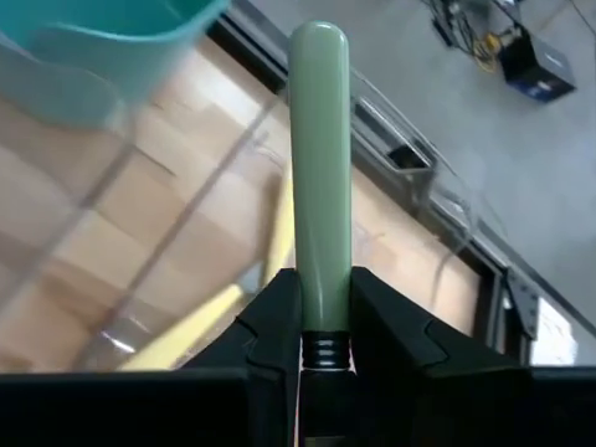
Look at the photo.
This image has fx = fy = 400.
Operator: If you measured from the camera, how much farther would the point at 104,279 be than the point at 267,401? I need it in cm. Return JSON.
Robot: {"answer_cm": 19.3}
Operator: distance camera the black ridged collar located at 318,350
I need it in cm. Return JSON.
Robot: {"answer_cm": 9.2}
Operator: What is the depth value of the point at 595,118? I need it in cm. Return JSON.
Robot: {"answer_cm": 342.8}
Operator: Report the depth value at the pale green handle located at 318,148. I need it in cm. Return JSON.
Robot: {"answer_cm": 9.5}
